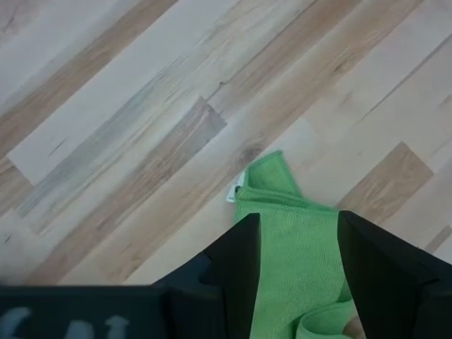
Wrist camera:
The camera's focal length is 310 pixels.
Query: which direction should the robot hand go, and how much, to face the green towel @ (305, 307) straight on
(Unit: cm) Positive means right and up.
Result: +2.1, -14.6
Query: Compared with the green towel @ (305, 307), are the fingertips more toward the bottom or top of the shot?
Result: top
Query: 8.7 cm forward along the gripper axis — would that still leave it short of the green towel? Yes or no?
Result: yes
